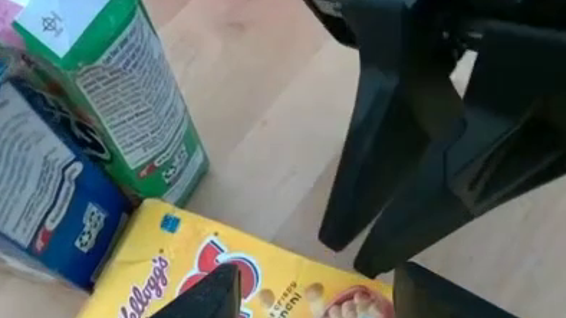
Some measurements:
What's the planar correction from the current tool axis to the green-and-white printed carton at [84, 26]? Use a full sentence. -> Aligning the claw with the green-and-white printed carton at [84, 26] in the gripper's frame takes 6.3 cm to the left and 5.6 cm up.
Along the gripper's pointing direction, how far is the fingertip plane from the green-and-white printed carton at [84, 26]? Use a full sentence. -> Ignoring sideways offset, the green-and-white printed carton at [84, 26] is ahead of the fingertips along the gripper's axis by 4.2 cm.
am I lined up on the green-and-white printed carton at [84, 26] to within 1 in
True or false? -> False
